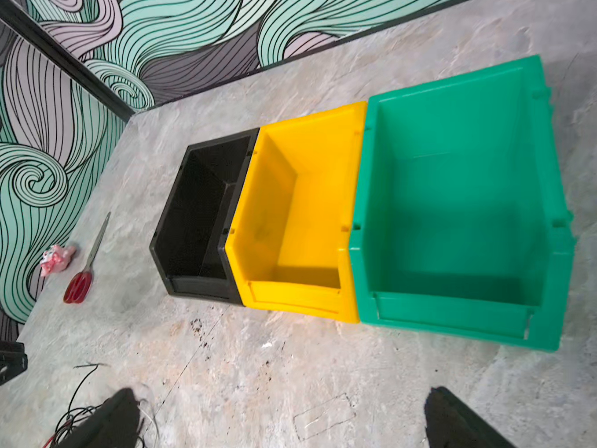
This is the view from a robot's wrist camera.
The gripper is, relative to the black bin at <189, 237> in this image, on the right.
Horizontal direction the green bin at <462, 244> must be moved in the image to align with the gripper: left.
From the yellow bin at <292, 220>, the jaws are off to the left as seen in the photo.
